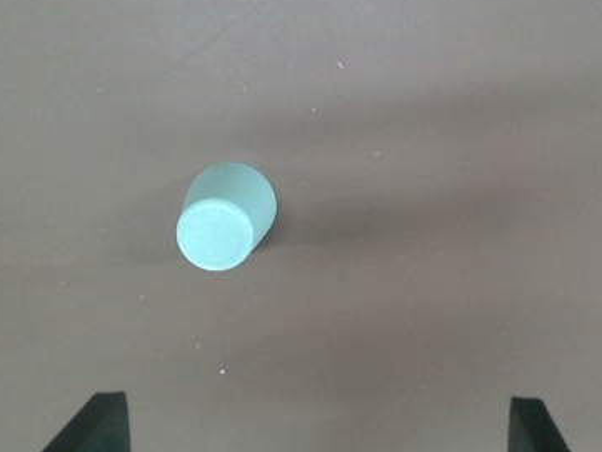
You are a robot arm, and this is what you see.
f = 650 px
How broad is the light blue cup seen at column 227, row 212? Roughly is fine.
I'd say 0.07 m.
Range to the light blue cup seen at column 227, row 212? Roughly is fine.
About 0.47 m.
